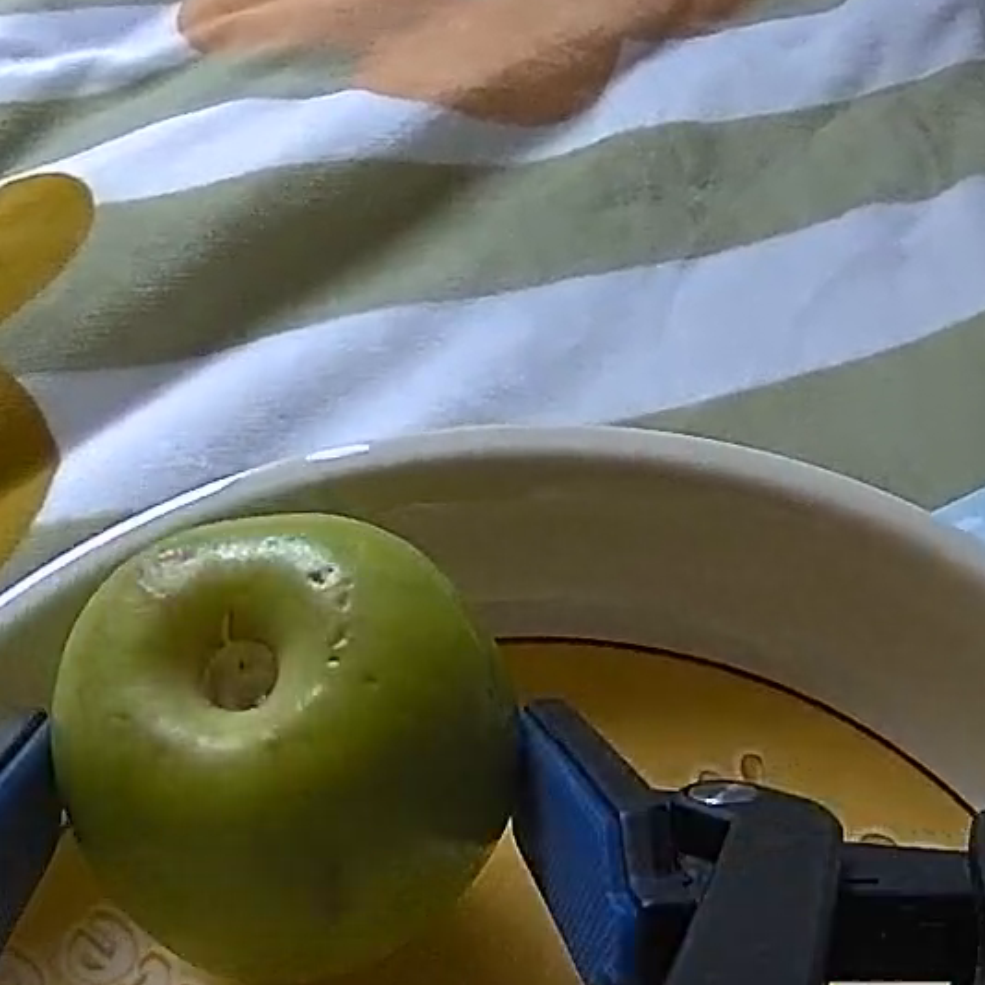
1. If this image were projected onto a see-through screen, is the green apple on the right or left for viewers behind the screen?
Right.
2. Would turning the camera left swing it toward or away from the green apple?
Toward.
